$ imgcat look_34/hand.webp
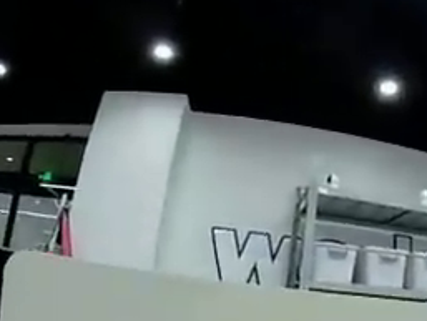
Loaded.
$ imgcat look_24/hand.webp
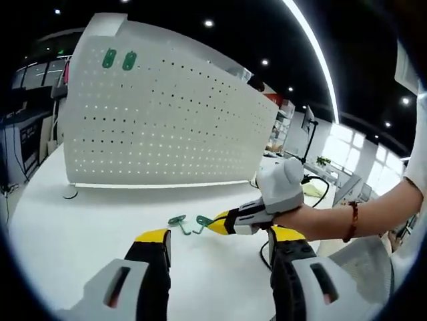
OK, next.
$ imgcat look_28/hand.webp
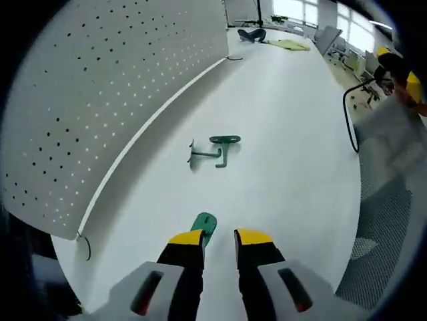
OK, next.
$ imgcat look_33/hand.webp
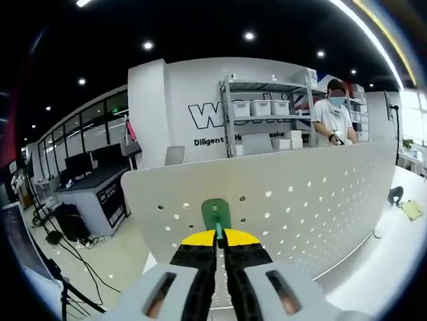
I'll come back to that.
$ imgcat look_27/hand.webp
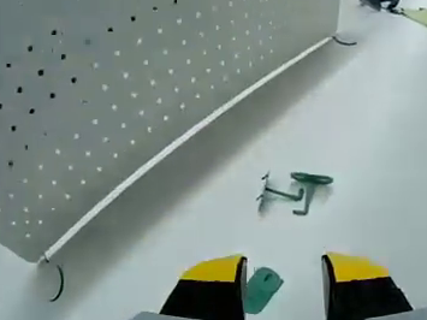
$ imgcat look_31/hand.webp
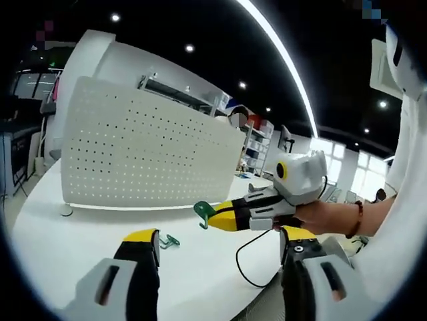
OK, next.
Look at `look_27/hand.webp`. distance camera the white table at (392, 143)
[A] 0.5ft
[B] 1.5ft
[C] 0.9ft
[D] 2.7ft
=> C
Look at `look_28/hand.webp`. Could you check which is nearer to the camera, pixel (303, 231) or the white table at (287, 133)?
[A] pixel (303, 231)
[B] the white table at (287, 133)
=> A
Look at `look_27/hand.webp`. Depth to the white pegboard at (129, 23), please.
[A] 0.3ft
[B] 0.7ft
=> B
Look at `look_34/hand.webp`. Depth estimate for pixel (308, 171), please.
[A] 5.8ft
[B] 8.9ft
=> B
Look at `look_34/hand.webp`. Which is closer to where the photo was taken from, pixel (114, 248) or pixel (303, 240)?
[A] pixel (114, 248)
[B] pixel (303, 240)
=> B
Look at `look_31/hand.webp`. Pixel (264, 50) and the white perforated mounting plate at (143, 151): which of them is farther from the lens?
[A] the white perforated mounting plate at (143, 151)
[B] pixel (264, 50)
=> B
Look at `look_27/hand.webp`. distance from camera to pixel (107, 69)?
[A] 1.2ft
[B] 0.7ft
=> B
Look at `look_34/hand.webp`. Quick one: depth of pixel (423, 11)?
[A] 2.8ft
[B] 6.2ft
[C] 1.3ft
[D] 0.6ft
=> B
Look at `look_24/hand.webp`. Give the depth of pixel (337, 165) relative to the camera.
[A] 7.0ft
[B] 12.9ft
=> B
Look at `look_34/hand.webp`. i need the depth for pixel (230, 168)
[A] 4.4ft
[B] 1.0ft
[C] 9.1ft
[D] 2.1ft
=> C
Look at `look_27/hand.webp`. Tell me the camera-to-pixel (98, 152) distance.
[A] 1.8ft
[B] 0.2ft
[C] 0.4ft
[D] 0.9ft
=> D
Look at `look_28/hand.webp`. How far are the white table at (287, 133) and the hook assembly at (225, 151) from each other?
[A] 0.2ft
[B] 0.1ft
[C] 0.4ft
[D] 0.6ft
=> C
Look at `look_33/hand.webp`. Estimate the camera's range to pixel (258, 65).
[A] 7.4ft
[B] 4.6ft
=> A
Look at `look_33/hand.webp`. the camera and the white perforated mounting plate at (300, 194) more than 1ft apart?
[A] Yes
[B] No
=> B
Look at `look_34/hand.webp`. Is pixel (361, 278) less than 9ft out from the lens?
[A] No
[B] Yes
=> B
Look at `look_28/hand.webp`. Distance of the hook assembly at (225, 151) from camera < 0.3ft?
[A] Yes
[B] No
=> B
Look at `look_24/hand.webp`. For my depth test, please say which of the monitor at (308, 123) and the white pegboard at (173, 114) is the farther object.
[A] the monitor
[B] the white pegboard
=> A
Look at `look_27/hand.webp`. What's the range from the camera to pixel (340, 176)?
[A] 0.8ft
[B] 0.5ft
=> A
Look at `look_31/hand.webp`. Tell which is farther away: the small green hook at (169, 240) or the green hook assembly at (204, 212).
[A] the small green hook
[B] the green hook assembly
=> A
